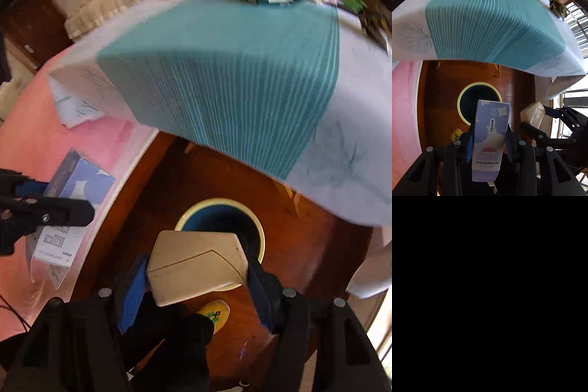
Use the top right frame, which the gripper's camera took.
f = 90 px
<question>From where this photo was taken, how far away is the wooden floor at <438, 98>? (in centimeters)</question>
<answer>The camera is 61.7 centimeters from the wooden floor at <438, 98>.</answer>
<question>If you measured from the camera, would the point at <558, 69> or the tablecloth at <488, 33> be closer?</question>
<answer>It looks like the tablecloth at <488, 33> is nearer.</answer>
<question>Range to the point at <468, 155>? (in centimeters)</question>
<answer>Close to 6.7 centimeters.</answer>
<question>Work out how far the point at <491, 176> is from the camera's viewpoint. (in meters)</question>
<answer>I'd estimate 0.093 meters.</answer>
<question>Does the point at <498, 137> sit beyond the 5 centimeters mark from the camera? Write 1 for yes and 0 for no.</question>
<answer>1</answer>
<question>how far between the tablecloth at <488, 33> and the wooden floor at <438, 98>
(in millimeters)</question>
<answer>My estimate is 645 millimeters.</answer>
